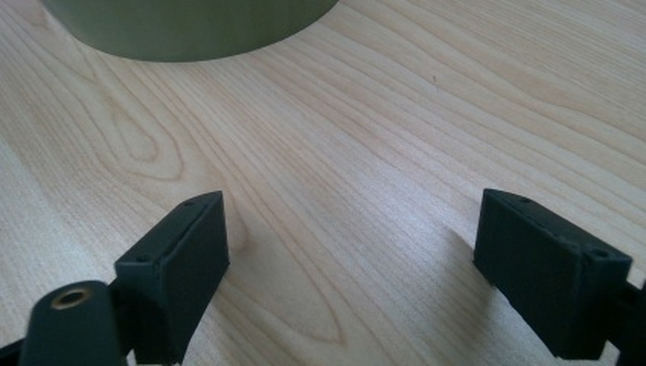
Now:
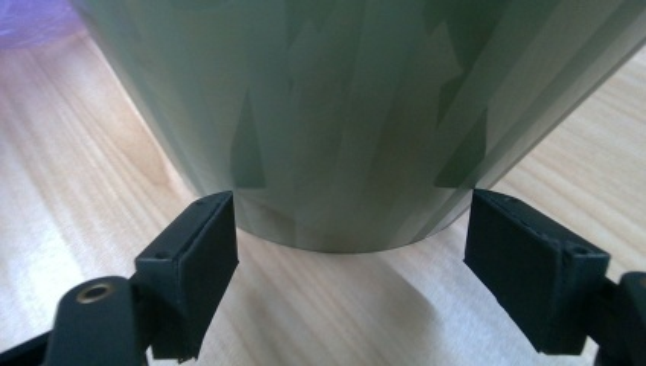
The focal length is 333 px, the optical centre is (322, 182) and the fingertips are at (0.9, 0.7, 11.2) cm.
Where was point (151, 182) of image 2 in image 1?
[31, 24]
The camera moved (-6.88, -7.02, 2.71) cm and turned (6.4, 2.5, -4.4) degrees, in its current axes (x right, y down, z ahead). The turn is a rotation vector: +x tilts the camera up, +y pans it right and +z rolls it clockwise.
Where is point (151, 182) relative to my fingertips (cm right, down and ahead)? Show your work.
Match in image 1: (31, 24)
Lens distortion: small
Corrected for the turn = (31, 24) rotated by (-6.4, -2.5, 4.4) degrees = (31, 41)
Parallax in y = 41 - 182 = -141 px
Pixels from centre = 41 - 182 = -141 px
Depth = (focal length × move down - pixels from centre × move ahead) / parallax = (333 × (-7.02) - (-141) × 2.71) / (-141) = (-2337.66 - (-382.11)) / (-141) = -1955.55 / (-141) = 13.9 cm
Right of the camera = (x - centre x) × depth / focal length = (151 - 322) × 13.9 / 333 = -7.1 cm
Down from the camera = (y - centre y) × depth / focal length = (182 - 182) × 13.9 / 333 = 0.0 cm
Offset = (right, down, depth) - fingertips = (-7.1, 0.0, 13.9) - (0.9, 0.7, 11.2) = (-8.0, -0.7, 2.7) cm
If I closed now, would that point be between the fingertips? no
